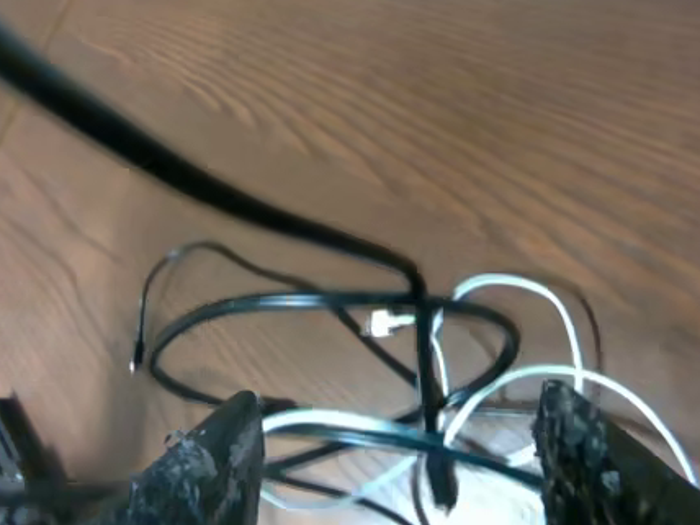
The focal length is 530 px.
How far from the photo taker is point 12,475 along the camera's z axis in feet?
1.72

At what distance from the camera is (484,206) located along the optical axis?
332 mm

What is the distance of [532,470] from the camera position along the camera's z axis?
0.922ft

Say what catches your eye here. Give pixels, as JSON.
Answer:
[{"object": "white cord", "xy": [522, 283]}]

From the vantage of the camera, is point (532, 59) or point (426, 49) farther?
point (426, 49)

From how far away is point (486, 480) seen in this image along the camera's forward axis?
29.4 cm

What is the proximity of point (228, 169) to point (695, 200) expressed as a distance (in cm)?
37.1

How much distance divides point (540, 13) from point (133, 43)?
502 millimetres

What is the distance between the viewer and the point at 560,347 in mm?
286

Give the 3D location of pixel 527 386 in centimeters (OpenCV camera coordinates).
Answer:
(10.0, 7.0, 29.2)

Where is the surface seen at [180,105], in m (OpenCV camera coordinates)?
(-0.174, -0.162, 0.557)

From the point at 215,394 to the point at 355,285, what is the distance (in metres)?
0.15

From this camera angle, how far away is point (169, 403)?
0.46 m

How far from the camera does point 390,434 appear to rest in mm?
330

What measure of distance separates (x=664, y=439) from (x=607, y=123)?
17.4 centimetres

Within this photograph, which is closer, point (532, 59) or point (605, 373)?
point (605, 373)

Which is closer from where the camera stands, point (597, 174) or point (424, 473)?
point (597, 174)

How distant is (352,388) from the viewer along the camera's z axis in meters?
0.36
